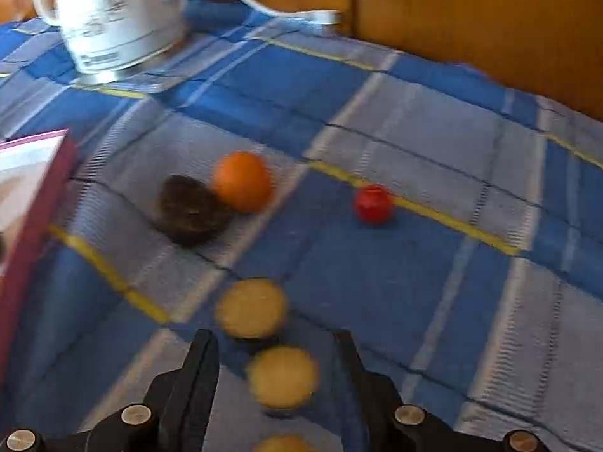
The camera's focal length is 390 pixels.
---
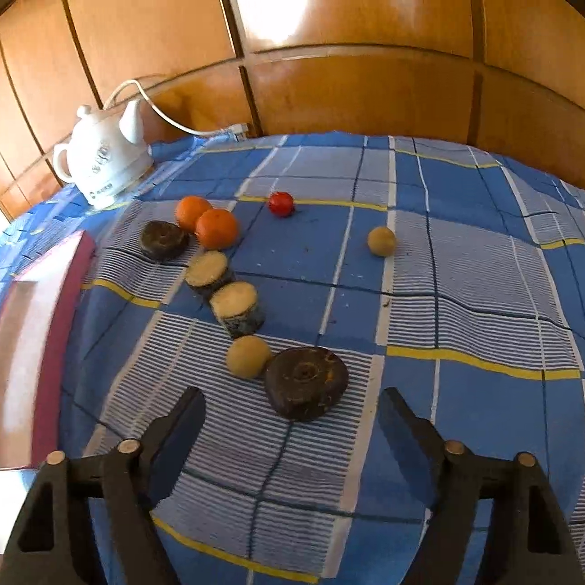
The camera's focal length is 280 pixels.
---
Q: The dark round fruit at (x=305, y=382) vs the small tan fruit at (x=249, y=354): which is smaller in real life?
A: The small tan fruit
